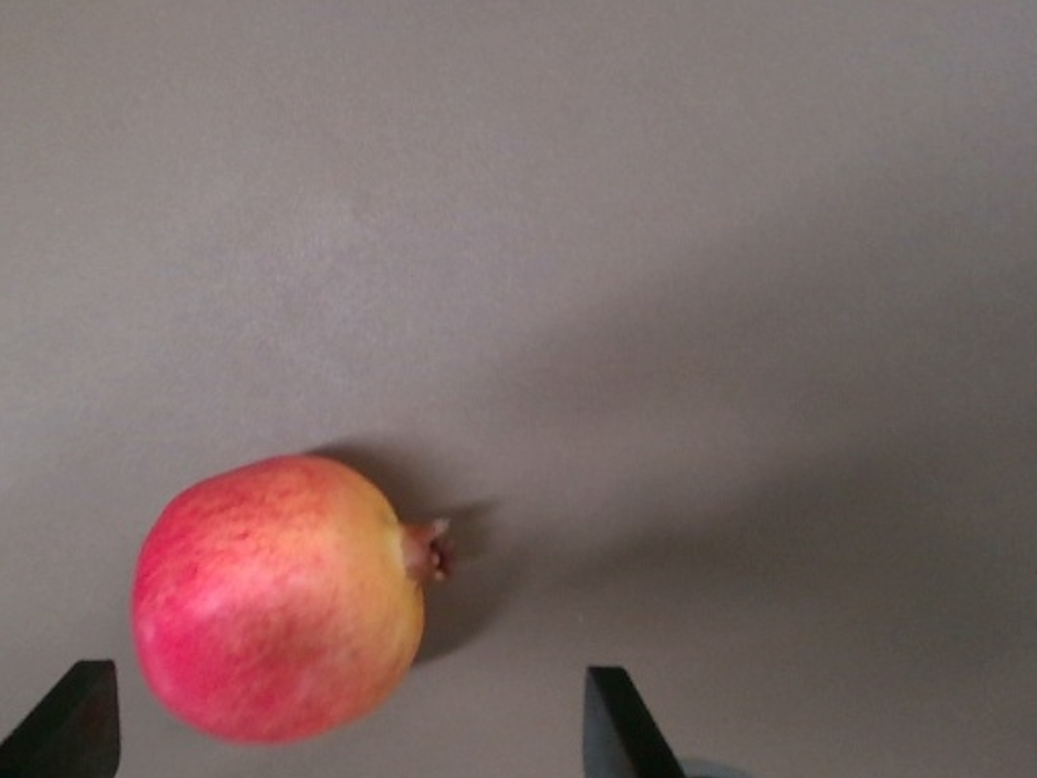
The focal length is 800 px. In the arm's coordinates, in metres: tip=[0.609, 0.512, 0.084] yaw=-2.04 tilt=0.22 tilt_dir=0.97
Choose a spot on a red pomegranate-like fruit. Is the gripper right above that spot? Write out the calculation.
Red pomegranate-like fruit: pixel (284, 598)
Where the gripper would land: (390, 632)
Gap right in the picture ≈ -0.022 m
Gap up in the picture ≈ 0.012 m
Picture right, in the arm's axes = (cos(yaw), sin(yaw)) = (cos(-2.04), sin(-2.04)) = (-0.452, -0.892)
Picture up, in the arm's axes = (-sin(yaw), cos(yaw)) = (0.892, -0.452)
Move = gap right · picture right + gap up · picture up = -0.022 · (-0.452, -0.892) + 0.012 · (0.892, -0.452) = (0.021, 0.014) m
Goal = tip + move = (0.609, 0.512) + (0.021, 0.014) = (0.630, 0.526) m
Distance to move = √(0.021² + 0.014²) = 0.025 m
Lined up (within 0.02 m)? 0.025 ≥ 0.02, so no
